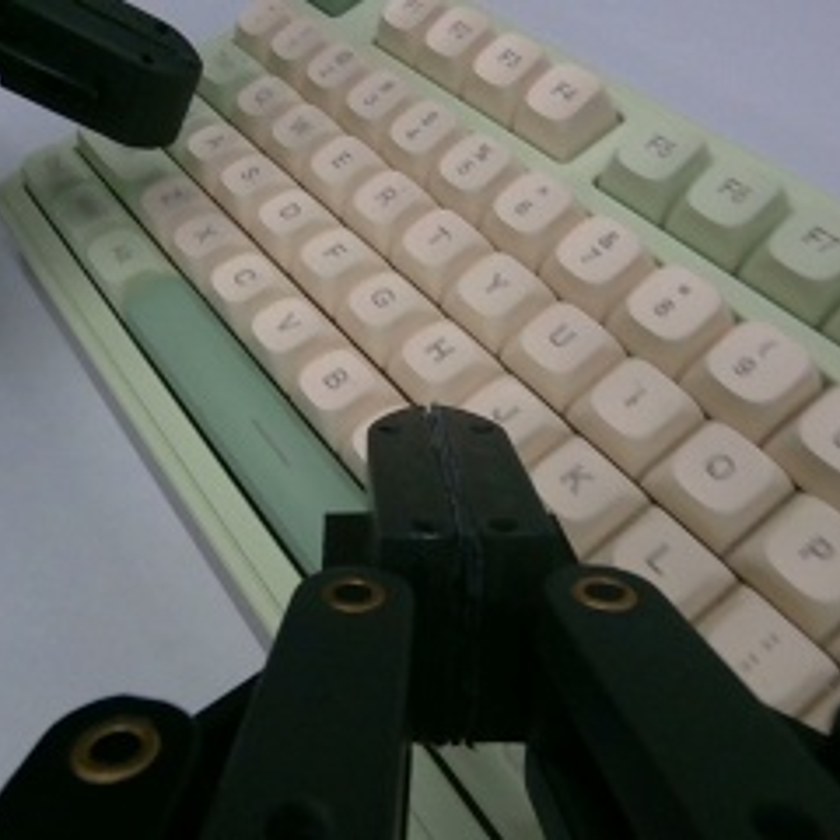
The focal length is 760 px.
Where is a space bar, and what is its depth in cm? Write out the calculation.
Location: (295, 481)
Opposite edges: (208, 440), (275, 390)
Size in pixels = sqrt((275 - 208)^2 + (440 - 390)^2) = 84 px
Physical size ≈ 1.7 cm
Depth = focal length * physical size / size in pixels = 760 * 1.7 / 84 = 15.4 cm
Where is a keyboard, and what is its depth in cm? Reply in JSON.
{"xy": [428, 222], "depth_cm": 16.9}
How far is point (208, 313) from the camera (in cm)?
17.5
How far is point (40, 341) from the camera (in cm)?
21.6
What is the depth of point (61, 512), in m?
0.184
